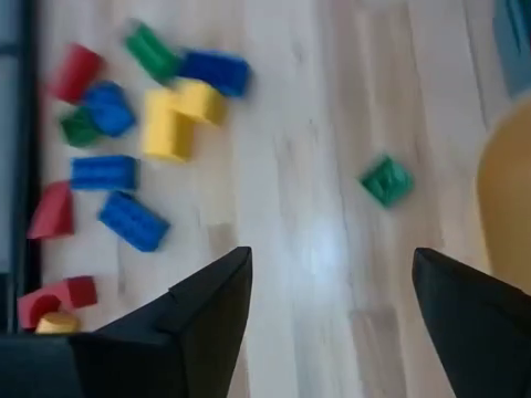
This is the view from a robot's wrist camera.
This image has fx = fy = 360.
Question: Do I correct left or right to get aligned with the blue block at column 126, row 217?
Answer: Left

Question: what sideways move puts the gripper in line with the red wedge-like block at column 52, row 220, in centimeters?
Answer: Left by 26.0 centimeters

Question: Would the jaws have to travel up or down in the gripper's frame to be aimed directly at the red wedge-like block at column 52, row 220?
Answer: Down

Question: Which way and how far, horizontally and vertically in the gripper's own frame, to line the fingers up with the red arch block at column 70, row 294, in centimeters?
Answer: Left by 22.6 centimeters, then down by 13.7 centimeters

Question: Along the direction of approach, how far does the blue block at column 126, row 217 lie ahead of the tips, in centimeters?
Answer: About 21.0 centimeters

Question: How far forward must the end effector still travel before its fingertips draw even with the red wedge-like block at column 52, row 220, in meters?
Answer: About 0.228 meters

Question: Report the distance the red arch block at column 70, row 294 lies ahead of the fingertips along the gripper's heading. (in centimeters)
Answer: About 18.2 centimeters

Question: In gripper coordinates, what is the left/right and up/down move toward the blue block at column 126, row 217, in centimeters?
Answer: Left by 17.5 centimeters, then down by 7.1 centimeters

